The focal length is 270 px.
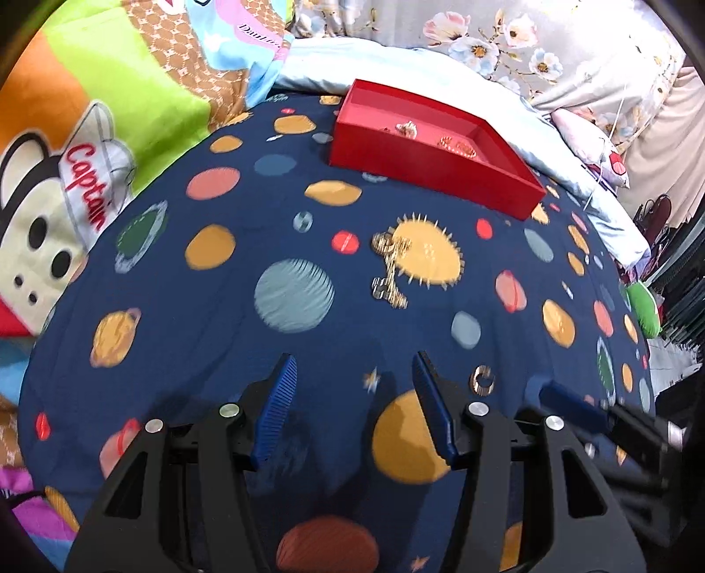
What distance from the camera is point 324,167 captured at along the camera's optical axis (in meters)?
0.245

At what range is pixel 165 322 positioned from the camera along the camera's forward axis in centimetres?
13.0

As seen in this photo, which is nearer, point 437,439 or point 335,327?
point 437,439

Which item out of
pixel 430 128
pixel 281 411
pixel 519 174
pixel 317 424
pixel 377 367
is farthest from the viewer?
pixel 430 128

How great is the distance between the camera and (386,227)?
212 mm

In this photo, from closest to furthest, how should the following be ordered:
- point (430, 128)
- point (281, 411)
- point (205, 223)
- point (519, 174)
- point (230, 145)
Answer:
point (281, 411), point (205, 223), point (230, 145), point (519, 174), point (430, 128)

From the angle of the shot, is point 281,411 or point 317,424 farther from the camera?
point 317,424

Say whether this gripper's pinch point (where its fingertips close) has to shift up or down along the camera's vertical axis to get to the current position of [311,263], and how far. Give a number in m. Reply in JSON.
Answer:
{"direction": "up", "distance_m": 0.050}

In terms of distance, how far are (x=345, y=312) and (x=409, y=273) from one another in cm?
5.9

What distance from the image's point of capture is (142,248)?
15.3cm

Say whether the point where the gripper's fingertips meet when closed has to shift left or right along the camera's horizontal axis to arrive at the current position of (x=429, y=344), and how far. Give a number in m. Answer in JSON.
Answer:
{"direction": "right", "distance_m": 0.048}

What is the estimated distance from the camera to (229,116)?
0.292 m

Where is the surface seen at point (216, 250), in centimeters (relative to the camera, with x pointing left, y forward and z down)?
(9.2, 16.6, -2.4)

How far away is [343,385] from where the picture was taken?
0.446 ft

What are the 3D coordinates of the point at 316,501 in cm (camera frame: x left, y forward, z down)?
(1.7, 9.8, 10.2)

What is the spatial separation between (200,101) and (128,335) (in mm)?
275

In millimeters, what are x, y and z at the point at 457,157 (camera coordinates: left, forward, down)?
(-100, 224, -123)

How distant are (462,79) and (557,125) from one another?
515 mm

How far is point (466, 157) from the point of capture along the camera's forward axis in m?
0.222

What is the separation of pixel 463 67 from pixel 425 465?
1322 mm

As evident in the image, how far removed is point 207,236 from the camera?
171 millimetres

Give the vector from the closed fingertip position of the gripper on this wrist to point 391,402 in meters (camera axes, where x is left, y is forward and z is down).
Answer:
(-0.021, 0.005, 0.028)

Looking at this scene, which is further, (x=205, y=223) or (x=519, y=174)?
(x=519, y=174)

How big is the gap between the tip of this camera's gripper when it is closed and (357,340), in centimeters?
2.3

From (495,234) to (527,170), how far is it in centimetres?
12.7

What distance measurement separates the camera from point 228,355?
131mm

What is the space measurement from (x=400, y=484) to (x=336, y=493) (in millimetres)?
33
